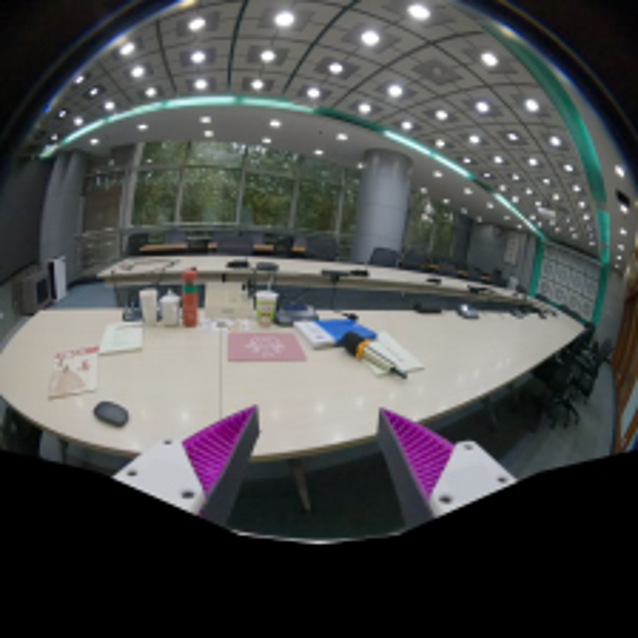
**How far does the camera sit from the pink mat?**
roughly 0.87 meters

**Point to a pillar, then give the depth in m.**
380,206, 4.23 meters

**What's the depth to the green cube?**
I can't tell, because I don't see any green cube.

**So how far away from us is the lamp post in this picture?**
I'd need a view that shows the lamp post, and this one doesn't.

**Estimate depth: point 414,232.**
roughly 7.03 meters

